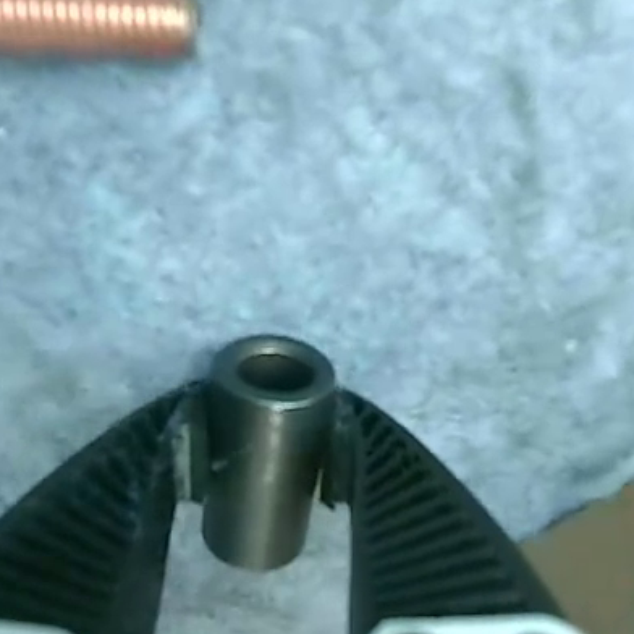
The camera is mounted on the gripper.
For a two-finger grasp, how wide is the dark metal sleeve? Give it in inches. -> Roughly 0.7 in.
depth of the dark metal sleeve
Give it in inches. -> Roughly 4.1 in.
